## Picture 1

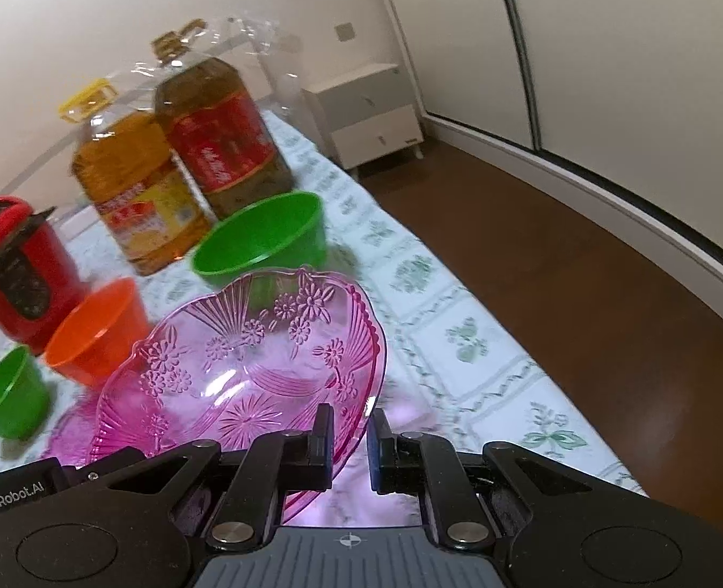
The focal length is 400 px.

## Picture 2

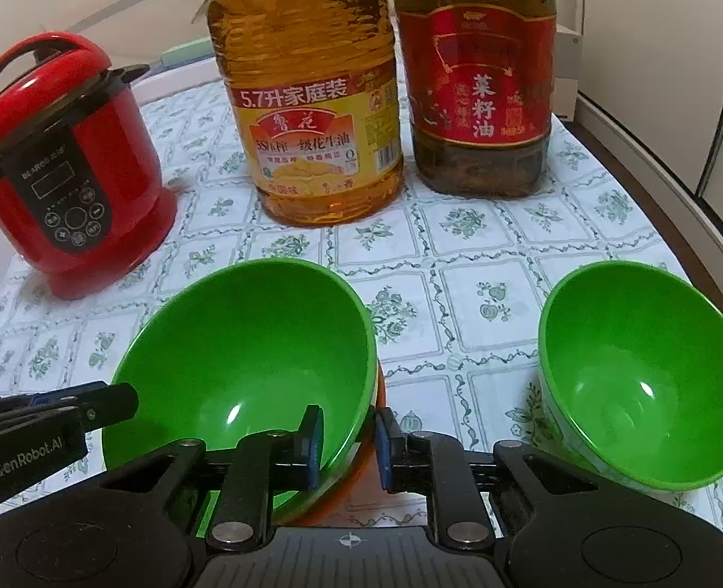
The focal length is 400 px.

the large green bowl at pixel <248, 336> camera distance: 21.1cm
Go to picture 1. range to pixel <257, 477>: 7.1cm
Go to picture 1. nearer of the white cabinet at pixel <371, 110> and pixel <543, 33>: Pixel <543, 33>
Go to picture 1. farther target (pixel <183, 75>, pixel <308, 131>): Pixel <308, 131>
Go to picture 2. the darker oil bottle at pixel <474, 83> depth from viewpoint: 31.1cm
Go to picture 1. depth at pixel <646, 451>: 60.2cm
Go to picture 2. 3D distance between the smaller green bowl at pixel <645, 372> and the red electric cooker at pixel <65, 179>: 50.9cm
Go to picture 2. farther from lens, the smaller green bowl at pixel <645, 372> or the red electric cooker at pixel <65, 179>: The red electric cooker
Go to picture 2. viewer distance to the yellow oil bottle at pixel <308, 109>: 31.8cm
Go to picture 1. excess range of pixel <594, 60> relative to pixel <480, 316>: 53.8cm
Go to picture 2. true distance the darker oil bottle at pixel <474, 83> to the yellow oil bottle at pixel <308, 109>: 14.7cm
